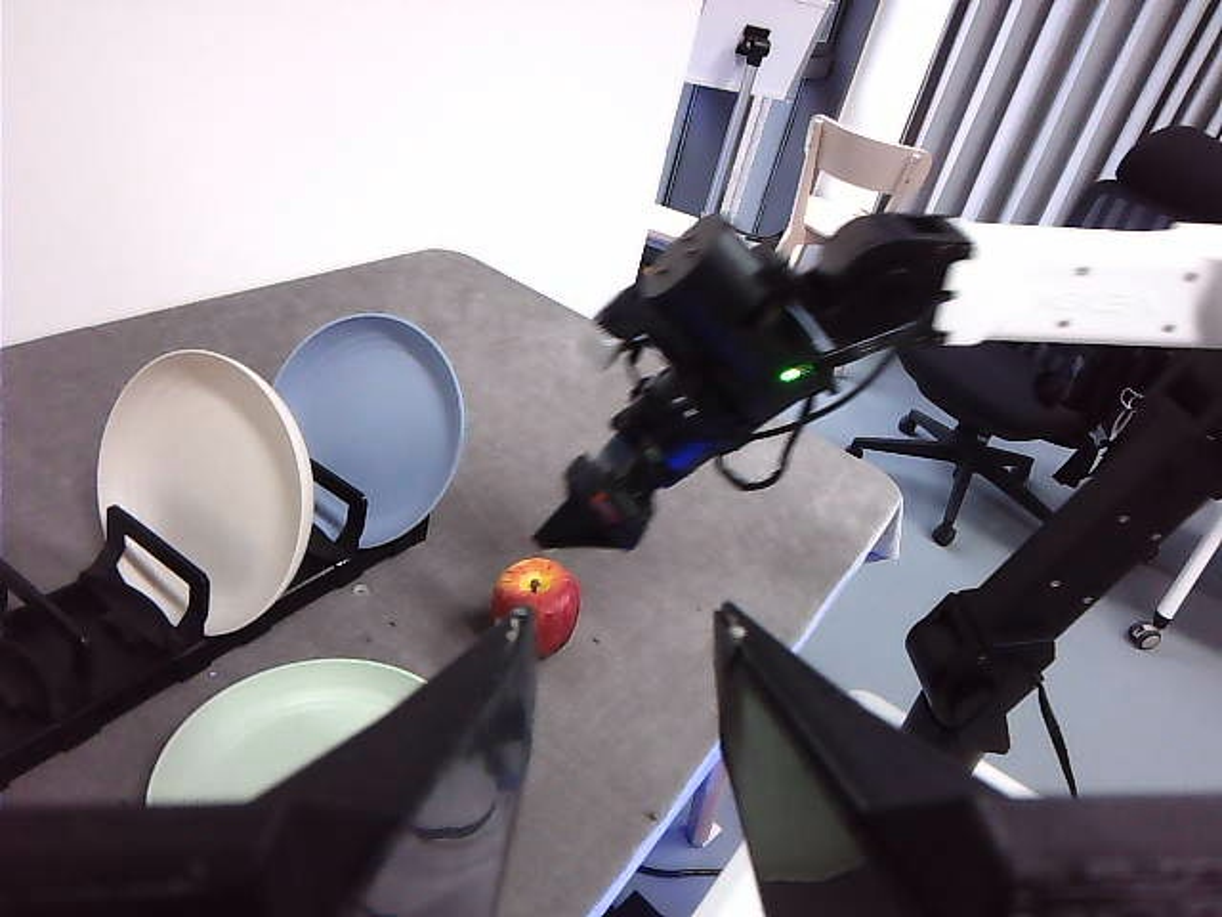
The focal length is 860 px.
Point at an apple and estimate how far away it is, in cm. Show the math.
Location: (537, 583)
Edge pixels: (505, 572), (573, 630)
Apparent size = √((573 − 505)² + (630 − 572)²) = 89 px
Physical size ≈ 7.0 cm
Distance = focal length × physical size ÷ apparent size = 860 × 7.0 ÷ 89 = 67.6 cm
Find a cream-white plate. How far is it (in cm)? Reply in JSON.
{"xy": [205, 459], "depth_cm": 63.2}
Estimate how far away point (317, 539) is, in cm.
69.2
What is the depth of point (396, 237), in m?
1.252
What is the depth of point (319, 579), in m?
0.679
